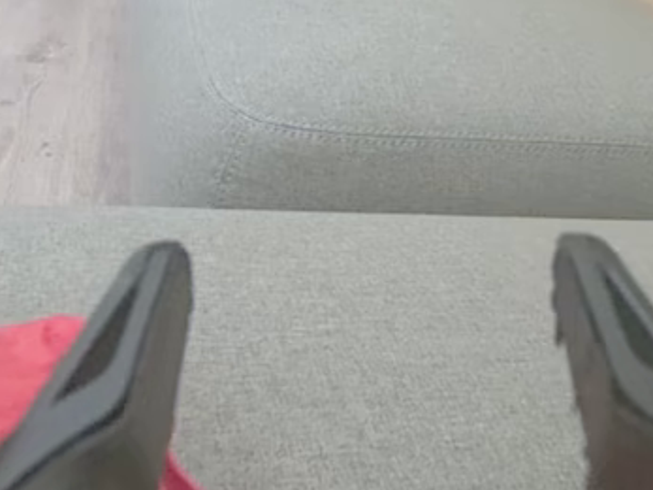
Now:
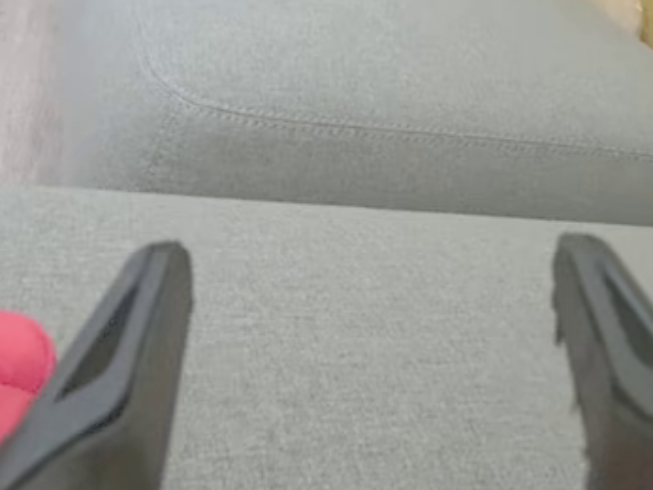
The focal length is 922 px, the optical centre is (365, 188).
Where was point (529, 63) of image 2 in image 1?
[586, 65]
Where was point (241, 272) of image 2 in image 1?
[319, 280]
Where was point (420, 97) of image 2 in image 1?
[479, 104]
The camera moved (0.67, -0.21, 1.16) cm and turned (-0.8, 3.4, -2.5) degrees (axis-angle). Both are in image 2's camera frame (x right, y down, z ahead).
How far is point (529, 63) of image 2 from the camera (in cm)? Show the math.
Same point in image 1: (586, 65)
Lens distortion: small
With the camera's turn undone = (586, 65) rotated by (0.8, -3.4, 2.5) degrees = (535, 62)
Parallax in x = 535 - 529 = 6 px, too small to triangulate
Estimated depth ≈ 74.3 cm
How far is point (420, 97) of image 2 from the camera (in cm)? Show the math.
Same point in image 1: (479, 104)
Lens distortion: small
With the camera's turn undone = (479, 104) rotated by (0.8, -3.4, 2.5) degrees = (428, 95)
Parallax in x = 428 - 420 = 8 px, too small to triangulate
Estimated depth ≈ 66.7 cm
